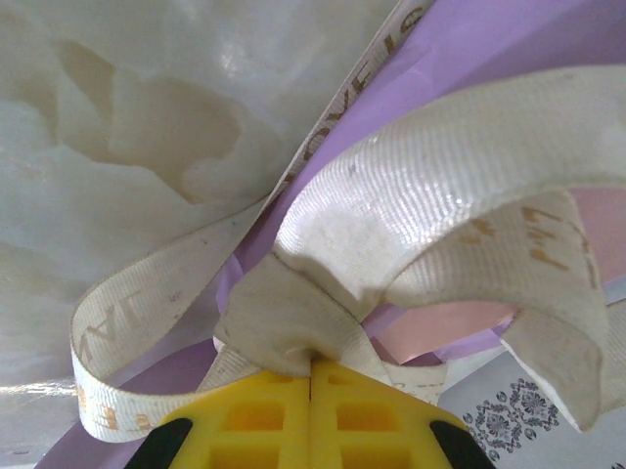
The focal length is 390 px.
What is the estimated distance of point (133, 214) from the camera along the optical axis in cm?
9.6

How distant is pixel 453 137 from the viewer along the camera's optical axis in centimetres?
6.5

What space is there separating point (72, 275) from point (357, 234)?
0.077 metres

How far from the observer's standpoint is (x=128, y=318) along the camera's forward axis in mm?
106

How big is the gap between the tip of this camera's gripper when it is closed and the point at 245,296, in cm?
2.6

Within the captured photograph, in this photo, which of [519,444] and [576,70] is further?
[519,444]

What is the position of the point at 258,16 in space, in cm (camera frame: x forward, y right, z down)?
(7.5, -0.9, -4.4)

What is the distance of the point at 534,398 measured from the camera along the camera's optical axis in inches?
21.25

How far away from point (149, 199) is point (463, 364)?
1.568 feet

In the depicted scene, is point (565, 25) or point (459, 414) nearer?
point (565, 25)

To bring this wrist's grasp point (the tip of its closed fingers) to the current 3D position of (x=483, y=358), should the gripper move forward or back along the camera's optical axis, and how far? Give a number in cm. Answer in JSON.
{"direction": "forward", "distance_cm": 41.4}

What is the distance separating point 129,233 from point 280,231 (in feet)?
0.134

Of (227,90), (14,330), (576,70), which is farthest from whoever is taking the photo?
(14,330)

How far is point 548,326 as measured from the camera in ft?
0.293

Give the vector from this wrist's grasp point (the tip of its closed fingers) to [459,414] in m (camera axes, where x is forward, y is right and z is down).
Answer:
(0.486, 0.231, 0.235)

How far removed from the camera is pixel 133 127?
0.080 metres

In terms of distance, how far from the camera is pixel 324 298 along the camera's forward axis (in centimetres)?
8.7

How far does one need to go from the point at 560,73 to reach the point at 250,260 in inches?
3.19

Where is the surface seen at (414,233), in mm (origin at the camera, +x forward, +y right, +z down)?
(69, 19, -1)

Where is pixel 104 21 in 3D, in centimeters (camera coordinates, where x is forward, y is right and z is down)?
(6.5, -3.5, -3.7)

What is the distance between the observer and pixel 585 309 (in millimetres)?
75

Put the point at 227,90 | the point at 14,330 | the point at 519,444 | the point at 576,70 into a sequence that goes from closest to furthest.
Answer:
the point at 576,70
the point at 227,90
the point at 14,330
the point at 519,444

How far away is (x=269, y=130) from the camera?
96 millimetres

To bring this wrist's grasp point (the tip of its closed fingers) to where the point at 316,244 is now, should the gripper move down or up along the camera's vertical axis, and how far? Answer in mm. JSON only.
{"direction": "up", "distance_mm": 33}

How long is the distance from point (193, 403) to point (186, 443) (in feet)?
0.040

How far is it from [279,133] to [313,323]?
48 mm
